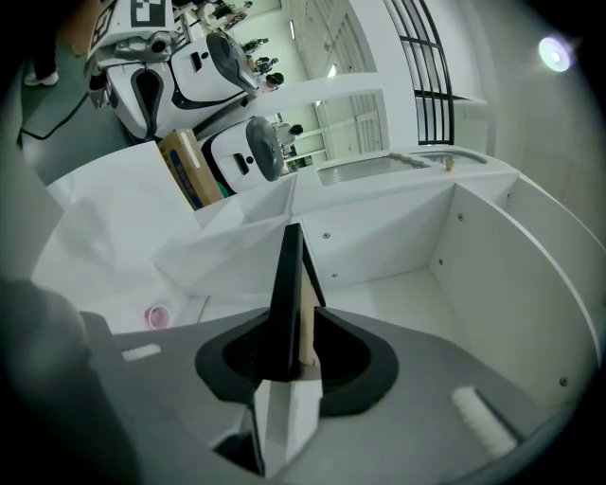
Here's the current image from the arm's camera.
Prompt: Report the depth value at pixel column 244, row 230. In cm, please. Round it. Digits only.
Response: 25

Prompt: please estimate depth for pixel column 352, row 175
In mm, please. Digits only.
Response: 287

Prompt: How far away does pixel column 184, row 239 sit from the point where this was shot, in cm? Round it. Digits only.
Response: 52

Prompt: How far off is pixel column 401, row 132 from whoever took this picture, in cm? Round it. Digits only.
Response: 131

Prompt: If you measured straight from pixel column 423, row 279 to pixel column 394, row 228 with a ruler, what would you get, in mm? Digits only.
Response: 193

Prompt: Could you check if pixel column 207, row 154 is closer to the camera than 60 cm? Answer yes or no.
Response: no

